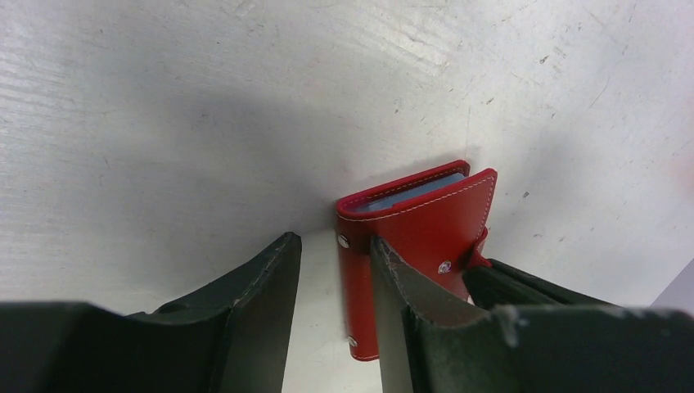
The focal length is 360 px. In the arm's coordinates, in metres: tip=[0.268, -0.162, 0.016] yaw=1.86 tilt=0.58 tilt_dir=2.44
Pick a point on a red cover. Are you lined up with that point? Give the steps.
Red cover: at (432, 228)
Going straight down, the gripper lands at: (323, 228)
Error right in the picture ~ 0.047 m
Error up in the picture ~ -0.004 m
Picture right, in the arm's axes = (cos(yaw), sin(yaw)) = (cos(1.86), sin(1.86)) = (-0.285, 0.958)
Picture up, in the arm's axes = (-sin(yaw), cos(yaw)) = (-0.958, -0.285)
Move = error right * picture right + error up * picture up = 0.047 * (-0.285, 0.958) + (-0.004) * (-0.958, -0.285) = (-0.010, 0.046) m
New position = tip + move = (0.268, -0.162) + (-0.010, 0.046) = (0.258, -0.116) m
Distance to move = sqrt((-0.010)**2 + 0.046**2) = 0.047 m
Lined up (within 0.02 m)? 0.047 >= 0.02, so no
